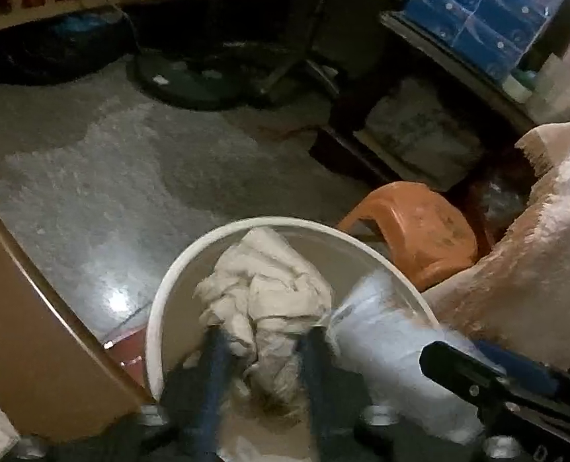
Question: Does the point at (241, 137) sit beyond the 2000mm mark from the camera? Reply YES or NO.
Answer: NO

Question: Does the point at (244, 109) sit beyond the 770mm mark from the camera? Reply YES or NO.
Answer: YES

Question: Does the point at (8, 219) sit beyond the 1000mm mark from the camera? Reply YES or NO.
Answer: NO

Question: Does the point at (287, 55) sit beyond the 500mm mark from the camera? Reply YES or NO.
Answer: YES

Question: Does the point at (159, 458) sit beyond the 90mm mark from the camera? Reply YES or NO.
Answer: NO

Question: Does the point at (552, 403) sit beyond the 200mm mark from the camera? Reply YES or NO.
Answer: NO

